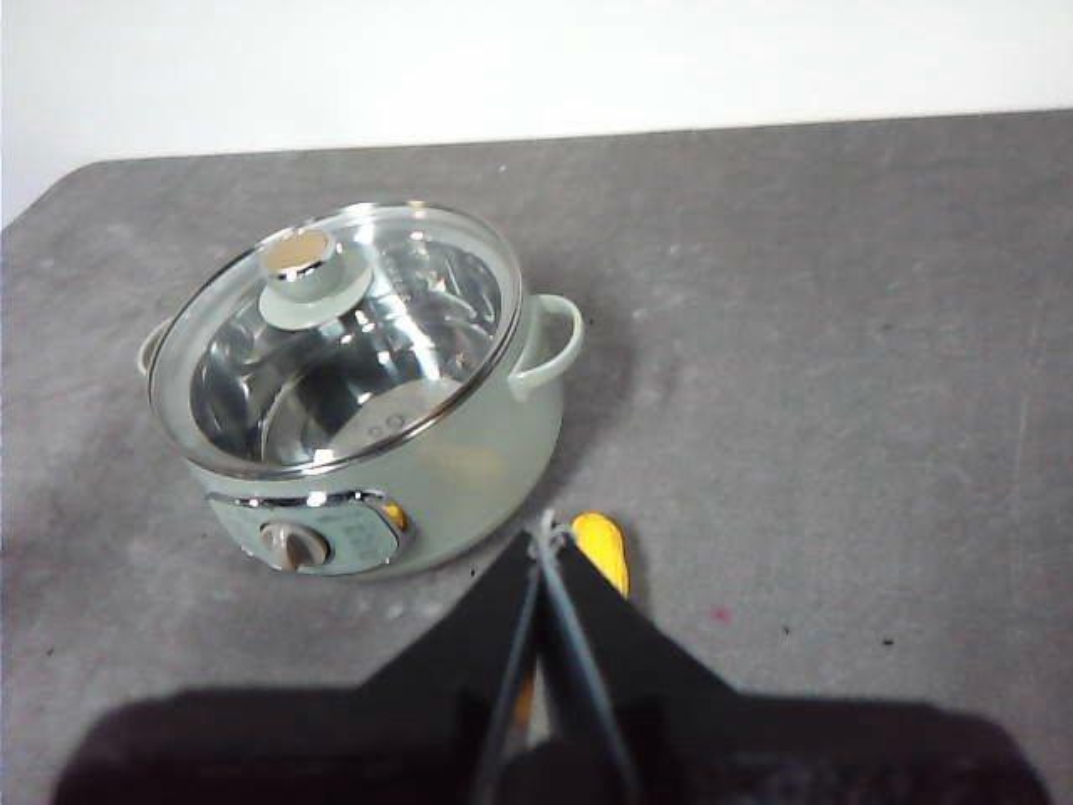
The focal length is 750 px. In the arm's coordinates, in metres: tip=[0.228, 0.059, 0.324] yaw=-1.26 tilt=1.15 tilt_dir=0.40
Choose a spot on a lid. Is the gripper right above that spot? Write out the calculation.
Lid: pixel (332, 339)
Where the gripper would land: below the image
Gap right in the image ≈ -0.199 m
Gap up in the image ≈ 0.338 m
Image right, in the arm's axes = (cos(yaw), sin(yaw)) = (cos(-1.26), sin(-1.26)) = (0.306, -0.952)
Image up, in the arm's axes = (-sin(yaw), cos(yaw)) = (0.952, 0.306)
Move = gap right × image right + gap up × image up = -0.199 × (0.306, -0.952) + 0.338 × (0.952, 0.306) = (0.261, 0.293) m
Goal = tip + move = (0.228, 0.059) + (0.261, 0.293) = (0.489, 0.352) m
Length of the move = √(0.261² + 0.293²) = 0.392 m
Lined up (within 0.02 m)? 0.392 ≥ 0.02, so no
